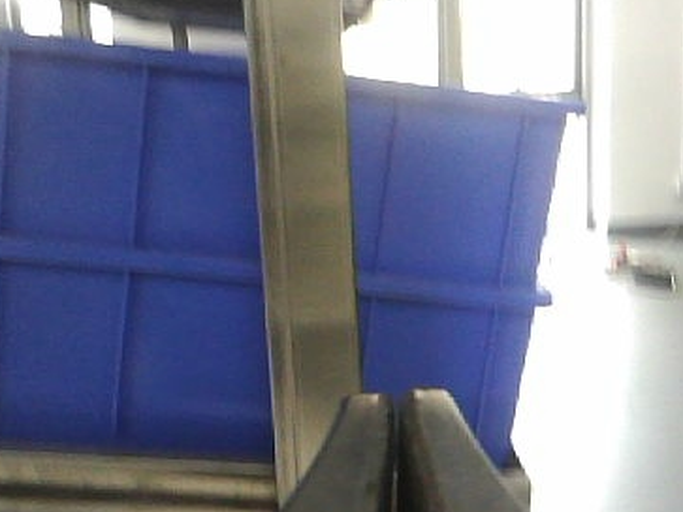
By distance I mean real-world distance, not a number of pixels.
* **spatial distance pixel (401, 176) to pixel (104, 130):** 228 millimetres
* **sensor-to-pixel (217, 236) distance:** 728 millimetres
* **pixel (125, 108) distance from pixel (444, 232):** 264 millimetres
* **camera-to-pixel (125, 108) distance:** 708 millimetres
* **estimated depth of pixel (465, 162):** 724 millimetres
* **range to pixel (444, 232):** 737 millimetres
